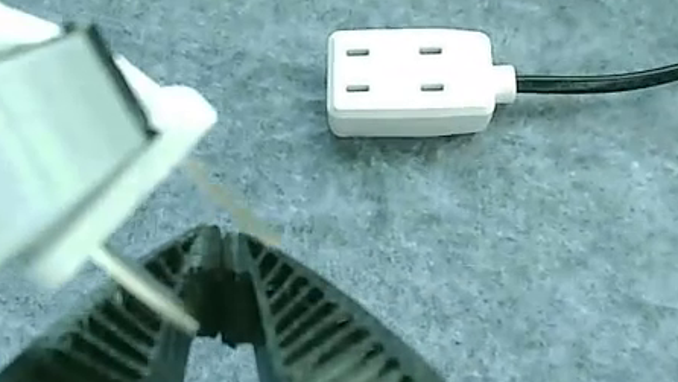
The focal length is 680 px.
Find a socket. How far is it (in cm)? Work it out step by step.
Position in the image: (409, 84)
Edges: (325, 83), (515, 80)
Span in pixels = √((515 − 325)² + (83 − 80)²) = 190 px
Real span ≈ 5.7 cm
Distance from the camera = focal length × real span ÷ span in pixels = 680 × 5.7 ÷ 190 = 20.4 cm
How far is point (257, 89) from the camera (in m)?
0.233
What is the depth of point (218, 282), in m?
0.112
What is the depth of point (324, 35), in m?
0.239
